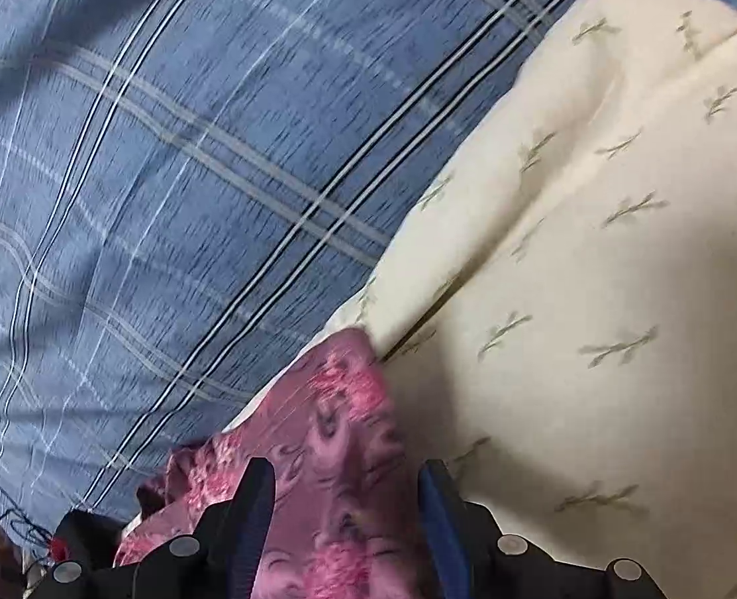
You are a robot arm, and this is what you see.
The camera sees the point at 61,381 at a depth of 27.1 centimetres.
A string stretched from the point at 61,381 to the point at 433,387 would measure 31.2 centimetres.
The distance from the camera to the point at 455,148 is 18.8 centimetres.
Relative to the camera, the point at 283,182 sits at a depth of 19.7 centimetres.
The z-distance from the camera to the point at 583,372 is 10.8 centimetres.
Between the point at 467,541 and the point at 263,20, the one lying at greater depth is the point at 263,20.
